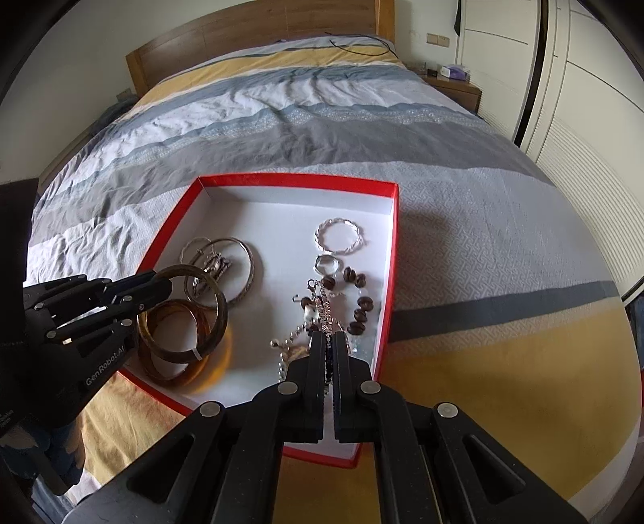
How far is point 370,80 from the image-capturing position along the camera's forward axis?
0.60m

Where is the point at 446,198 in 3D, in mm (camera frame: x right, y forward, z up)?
(122, 226, 78)

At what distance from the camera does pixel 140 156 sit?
393mm

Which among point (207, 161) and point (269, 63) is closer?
point (207, 161)

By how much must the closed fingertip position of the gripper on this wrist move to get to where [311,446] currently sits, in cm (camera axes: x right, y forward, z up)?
(-1.1, 0.1, -7.2)

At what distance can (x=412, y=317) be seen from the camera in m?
0.17

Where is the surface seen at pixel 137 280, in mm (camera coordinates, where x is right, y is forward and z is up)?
(-144, 147, -4)

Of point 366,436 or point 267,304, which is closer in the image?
point 366,436

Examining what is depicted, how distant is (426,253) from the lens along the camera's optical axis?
0.19 meters

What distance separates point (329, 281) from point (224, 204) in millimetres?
151

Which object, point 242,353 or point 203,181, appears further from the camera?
point 203,181

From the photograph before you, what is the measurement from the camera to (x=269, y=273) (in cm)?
20.1

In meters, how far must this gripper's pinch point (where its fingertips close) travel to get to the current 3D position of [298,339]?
0.05

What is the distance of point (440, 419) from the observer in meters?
0.06

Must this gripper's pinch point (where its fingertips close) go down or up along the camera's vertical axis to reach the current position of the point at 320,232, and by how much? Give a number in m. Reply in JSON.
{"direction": "up", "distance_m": 0.074}

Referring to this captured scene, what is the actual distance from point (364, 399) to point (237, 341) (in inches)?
5.03

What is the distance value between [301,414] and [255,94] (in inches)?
29.09

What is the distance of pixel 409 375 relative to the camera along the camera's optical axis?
0.481 feet

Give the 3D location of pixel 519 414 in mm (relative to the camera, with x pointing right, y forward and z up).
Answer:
(137, 116, -100)

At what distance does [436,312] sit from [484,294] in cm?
4.6

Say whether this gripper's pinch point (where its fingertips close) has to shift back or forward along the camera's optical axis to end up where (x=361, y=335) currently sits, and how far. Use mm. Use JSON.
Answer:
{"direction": "forward", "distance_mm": 37}

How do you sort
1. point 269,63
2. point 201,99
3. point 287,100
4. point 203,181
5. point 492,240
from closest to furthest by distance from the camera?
1. point 492,240
2. point 203,181
3. point 287,100
4. point 201,99
5. point 269,63

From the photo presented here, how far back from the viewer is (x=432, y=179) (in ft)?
0.80

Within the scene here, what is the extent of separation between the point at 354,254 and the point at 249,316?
0.319 ft

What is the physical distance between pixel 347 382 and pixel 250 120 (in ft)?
1.61

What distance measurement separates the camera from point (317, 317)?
170 mm

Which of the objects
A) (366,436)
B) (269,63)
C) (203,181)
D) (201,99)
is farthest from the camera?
(269,63)
